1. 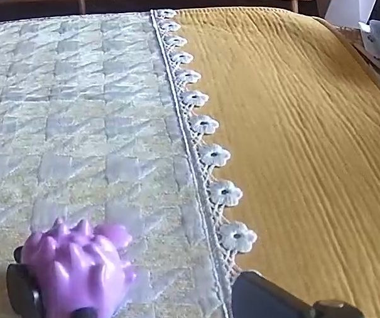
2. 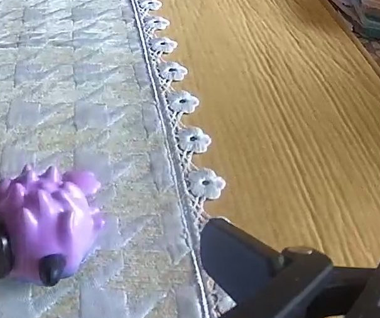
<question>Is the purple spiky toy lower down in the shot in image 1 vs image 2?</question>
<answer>yes</answer>
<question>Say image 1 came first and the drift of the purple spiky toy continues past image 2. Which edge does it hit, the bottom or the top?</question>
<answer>the top</answer>
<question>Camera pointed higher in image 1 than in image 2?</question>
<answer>yes</answer>
